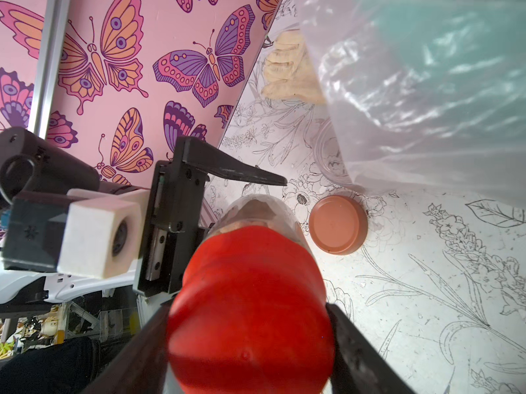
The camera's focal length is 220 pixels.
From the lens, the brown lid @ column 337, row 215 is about 32.4 centimeters away.
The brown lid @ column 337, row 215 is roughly 8.2 centimeters across.
